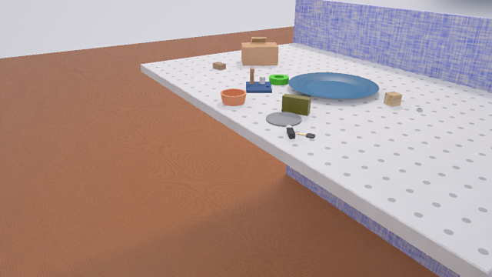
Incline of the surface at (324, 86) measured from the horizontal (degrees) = 0 deg
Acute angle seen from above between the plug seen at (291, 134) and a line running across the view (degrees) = 86 deg
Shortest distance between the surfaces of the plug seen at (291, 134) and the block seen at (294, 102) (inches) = 3.8 inches
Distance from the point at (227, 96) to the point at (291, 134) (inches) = 9.7 inches
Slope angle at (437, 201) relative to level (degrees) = 0 deg
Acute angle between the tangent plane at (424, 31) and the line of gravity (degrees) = 0 deg
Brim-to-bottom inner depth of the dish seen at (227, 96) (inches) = 0.9 inches
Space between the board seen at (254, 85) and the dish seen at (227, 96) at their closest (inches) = 2.2 inches
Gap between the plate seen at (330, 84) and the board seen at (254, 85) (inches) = 2.0 inches
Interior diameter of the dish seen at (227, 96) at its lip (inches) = 2.4 inches
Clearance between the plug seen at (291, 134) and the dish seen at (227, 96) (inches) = 7.4 inches
